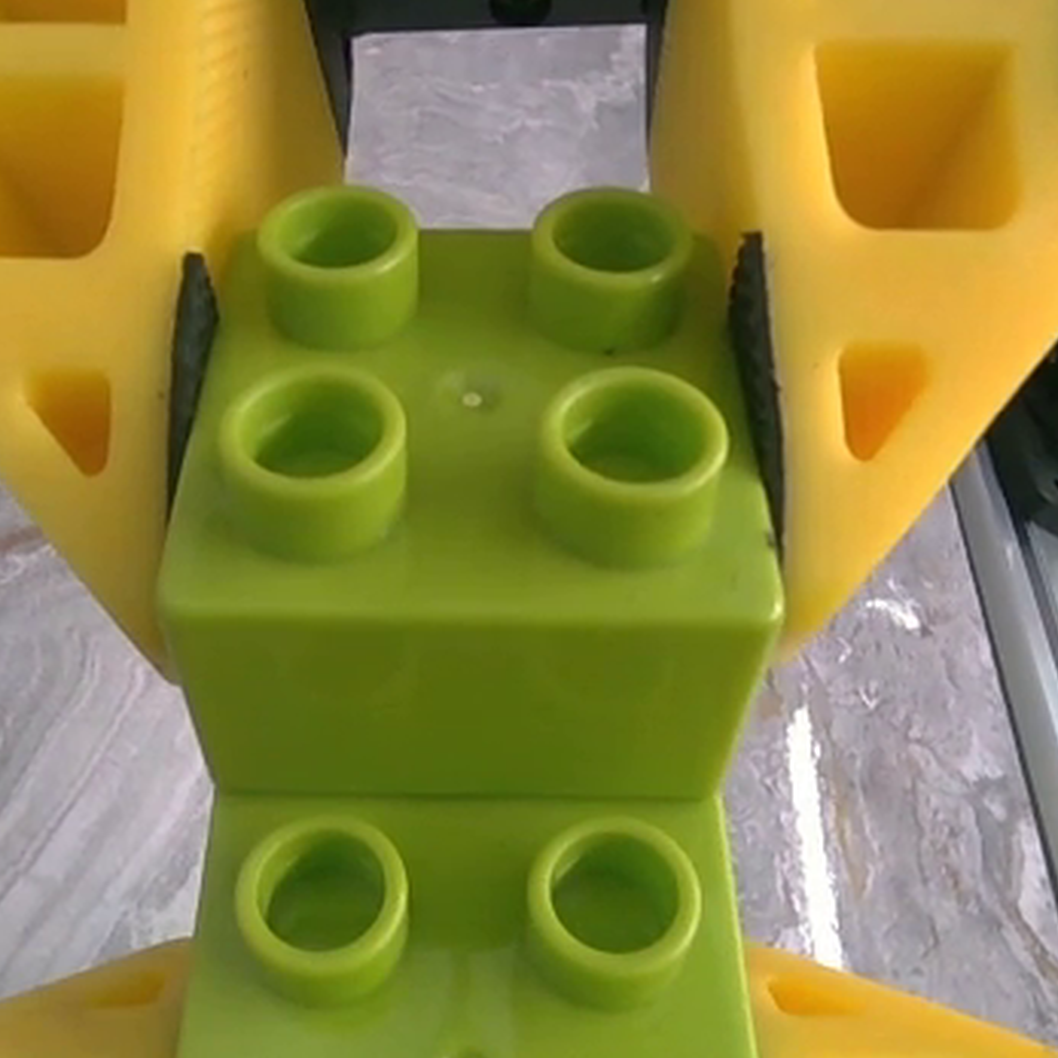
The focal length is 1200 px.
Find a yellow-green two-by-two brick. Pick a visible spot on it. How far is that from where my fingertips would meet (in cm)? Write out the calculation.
Where the fingertips would meet: pixel (464, 1010), depth ≈ 9.3 cm
Yellow-green two-by-two brick: pixel (471, 559), depth ≈ 6.1 cm
Forward = object depth - fingertip depth = 6.1 - 9.3 = -3.2 cm
Right of the fingertips ≈ 0.0 cm
Down from the fingertips ≈ -3.5 cm
Distance = sqrt(forward^2 + right^2 + down^2) = sqrt((-3.2)^2 + 0.0^2 + (-3.5)^2) = 4.7 cm
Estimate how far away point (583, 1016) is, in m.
0.066
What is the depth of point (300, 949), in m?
0.064
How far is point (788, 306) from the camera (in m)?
0.065
